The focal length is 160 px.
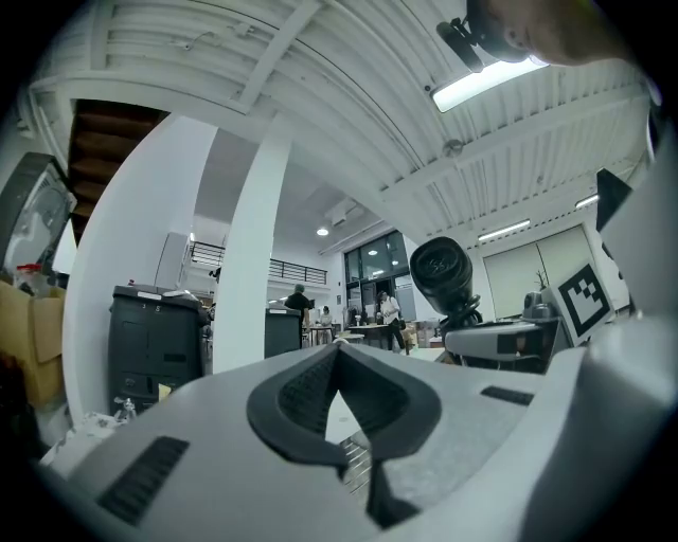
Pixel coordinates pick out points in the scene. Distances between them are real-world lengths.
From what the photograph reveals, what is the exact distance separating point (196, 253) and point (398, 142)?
6543 mm

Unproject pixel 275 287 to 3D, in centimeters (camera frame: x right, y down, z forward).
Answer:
(-250.2, 80.1, 633.4)

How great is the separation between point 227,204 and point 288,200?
2333 millimetres

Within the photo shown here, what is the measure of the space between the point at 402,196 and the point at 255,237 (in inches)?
72.99

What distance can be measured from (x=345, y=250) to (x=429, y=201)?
5.309 metres

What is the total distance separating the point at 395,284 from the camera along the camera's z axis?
18.827 ft

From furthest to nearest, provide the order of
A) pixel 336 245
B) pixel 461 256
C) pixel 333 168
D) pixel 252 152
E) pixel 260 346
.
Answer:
pixel 336 245 → pixel 252 152 → pixel 333 168 → pixel 260 346 → pixel 461 256

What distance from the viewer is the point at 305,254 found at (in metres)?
7.619

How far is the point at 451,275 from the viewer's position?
15.2 cm

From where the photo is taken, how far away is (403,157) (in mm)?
1518

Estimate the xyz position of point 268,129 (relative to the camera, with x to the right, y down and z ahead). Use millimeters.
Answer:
(-497, -1013, 898)

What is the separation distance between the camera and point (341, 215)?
5.886 m

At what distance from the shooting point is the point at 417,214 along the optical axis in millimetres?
2564

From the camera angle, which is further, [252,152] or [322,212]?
[322,212]

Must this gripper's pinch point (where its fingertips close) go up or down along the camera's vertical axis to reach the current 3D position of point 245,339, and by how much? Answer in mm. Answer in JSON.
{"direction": "down", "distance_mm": 238}

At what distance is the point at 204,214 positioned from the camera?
4.886 m

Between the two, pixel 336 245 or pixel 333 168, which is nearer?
pixel 333 168

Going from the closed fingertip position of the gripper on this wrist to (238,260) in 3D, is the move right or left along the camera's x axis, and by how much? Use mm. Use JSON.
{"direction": "left", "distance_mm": 432}

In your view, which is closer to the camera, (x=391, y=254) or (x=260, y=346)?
(x=260, y=346)

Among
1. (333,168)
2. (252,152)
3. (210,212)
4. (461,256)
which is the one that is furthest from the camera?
(210,212)

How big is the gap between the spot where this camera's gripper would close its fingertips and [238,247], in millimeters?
706

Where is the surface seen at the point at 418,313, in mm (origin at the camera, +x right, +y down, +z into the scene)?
(2626, 1469, 4682)

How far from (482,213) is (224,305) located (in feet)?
12.933

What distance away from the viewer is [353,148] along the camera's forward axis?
4.730 ft

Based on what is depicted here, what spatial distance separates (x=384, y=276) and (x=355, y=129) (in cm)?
527.4

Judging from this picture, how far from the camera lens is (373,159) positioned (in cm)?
156.9

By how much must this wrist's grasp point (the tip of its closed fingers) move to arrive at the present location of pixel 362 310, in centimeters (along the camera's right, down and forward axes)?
(102.7, 164.4, 607.0)
